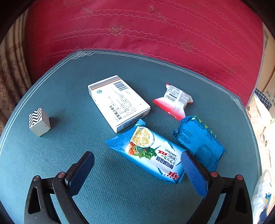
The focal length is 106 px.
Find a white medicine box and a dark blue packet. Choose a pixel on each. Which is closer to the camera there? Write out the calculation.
White medicine box: at (119, 103), depth ≈ 15.6 cm
Dark blue packet: at (197, 143), depth ≈ 13.5 cm
Depths: 13.5 < 15.6
Answer: dark blue packet
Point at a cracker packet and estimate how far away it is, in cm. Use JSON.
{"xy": [151, 153], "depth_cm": 12.1}
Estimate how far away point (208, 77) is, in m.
0.417
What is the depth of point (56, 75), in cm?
21.3
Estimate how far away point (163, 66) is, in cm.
29.8
